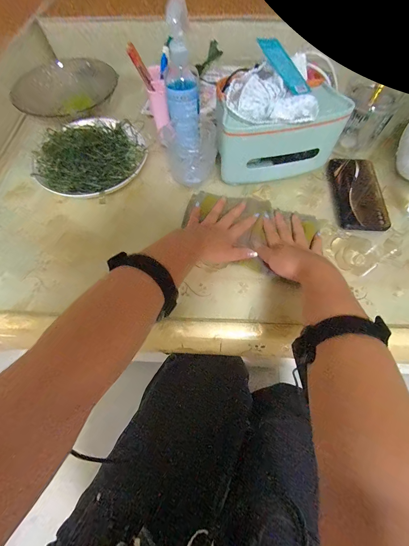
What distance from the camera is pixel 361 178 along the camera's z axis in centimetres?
44.5

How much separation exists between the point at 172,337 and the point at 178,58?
0.406 m

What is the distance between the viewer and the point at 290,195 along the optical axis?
0.443 metres

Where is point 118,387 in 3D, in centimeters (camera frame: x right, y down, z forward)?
(-29.1, 38.3, 82.9)

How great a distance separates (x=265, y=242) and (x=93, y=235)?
0.929 feet

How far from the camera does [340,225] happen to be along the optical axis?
41.6 cm

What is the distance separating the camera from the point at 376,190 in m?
0.434

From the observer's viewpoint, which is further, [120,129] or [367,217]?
[120,129]

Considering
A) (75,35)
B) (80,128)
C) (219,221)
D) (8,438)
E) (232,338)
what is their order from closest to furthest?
(8,438)
(232,338)
(219,221)
(80,128)
(75,35)

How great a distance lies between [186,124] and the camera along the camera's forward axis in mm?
419

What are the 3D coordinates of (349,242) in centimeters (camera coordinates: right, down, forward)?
(23.6, -4.9, 40.2)

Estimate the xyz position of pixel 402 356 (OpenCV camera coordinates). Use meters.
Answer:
(0.279, 0.118, 0.346)

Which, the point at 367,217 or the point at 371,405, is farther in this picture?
the point at 367,217

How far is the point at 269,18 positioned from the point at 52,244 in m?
1.068

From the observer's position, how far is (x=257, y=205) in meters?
0.416

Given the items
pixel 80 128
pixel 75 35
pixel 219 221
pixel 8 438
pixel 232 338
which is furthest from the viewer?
pixel 75 35

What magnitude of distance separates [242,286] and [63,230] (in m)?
0.317

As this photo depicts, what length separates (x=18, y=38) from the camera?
913mm

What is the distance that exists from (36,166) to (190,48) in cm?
90.7

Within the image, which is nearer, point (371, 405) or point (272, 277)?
point (371, 405)

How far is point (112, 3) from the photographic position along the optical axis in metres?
1.244

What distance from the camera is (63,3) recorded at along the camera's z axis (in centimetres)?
116.0

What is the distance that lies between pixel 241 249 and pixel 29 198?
15.67 inches
